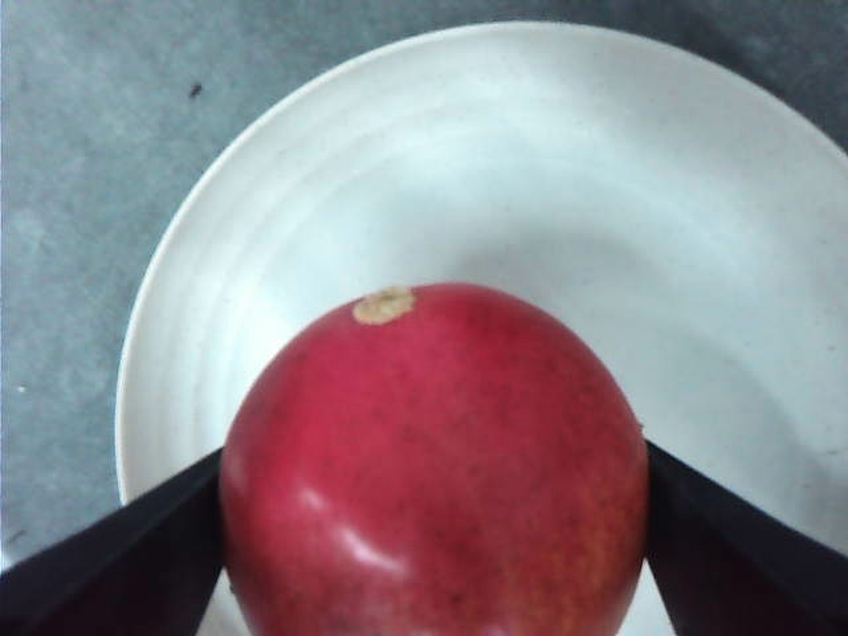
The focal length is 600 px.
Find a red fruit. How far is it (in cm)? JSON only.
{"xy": [436, 464], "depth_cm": 8.1}
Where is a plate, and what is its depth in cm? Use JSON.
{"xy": [689, 213], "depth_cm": 15.4}
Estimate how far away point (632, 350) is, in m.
0.158
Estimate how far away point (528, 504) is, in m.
0.081
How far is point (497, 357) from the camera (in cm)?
9.1
